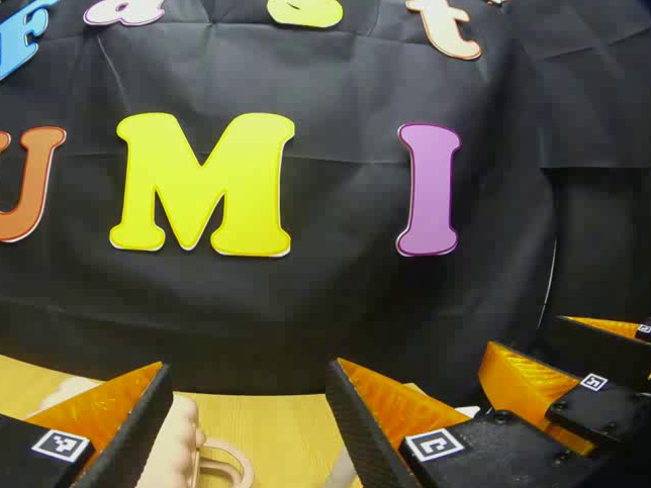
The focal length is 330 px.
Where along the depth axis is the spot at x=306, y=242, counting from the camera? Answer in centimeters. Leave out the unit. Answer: 57.7
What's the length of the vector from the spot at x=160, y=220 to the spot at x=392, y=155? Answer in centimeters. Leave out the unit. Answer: 46.4
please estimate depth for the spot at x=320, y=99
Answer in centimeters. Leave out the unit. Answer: 56.5
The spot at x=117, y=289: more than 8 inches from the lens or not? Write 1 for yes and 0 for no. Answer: 1
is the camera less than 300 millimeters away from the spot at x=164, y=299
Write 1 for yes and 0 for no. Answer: 0
